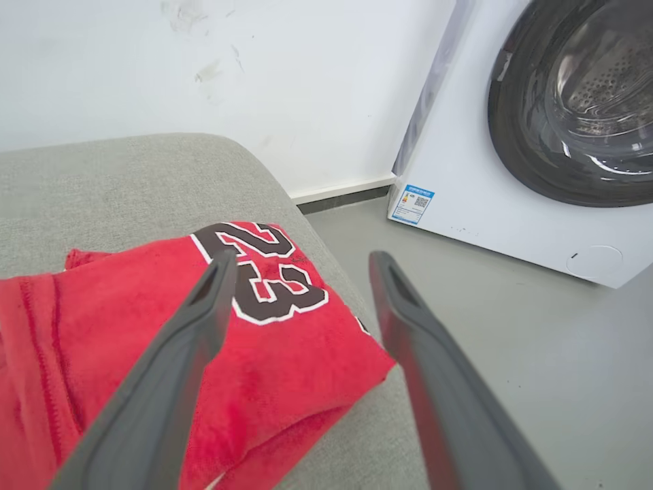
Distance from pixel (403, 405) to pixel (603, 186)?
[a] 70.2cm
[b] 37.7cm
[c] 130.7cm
a
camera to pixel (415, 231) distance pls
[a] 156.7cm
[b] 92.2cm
b
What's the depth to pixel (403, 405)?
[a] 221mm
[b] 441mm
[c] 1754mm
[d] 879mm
a
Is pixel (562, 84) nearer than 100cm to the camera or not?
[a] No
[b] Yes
b
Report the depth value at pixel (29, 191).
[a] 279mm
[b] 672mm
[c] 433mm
a
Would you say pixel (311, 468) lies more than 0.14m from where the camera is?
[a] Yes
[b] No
a
